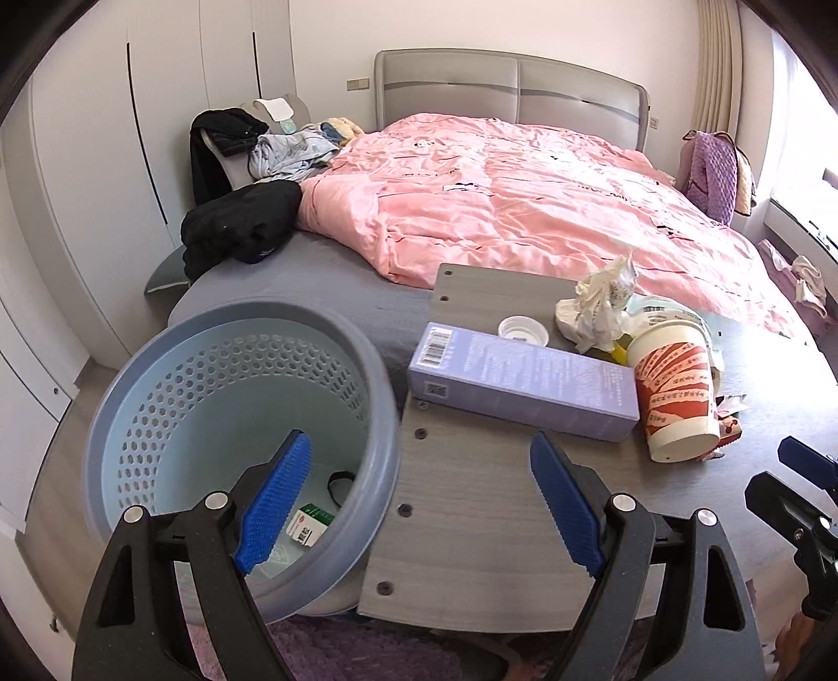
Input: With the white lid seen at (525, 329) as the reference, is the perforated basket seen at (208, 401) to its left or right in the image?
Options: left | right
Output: left
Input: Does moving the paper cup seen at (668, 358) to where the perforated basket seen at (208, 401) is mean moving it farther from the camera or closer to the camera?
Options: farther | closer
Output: farther
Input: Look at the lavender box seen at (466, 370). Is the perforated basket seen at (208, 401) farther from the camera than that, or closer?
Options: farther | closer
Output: farther
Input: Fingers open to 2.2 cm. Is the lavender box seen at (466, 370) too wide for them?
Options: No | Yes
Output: Yes
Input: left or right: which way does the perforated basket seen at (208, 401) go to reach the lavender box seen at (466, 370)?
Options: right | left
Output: right
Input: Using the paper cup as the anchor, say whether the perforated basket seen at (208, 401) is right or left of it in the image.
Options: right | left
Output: left
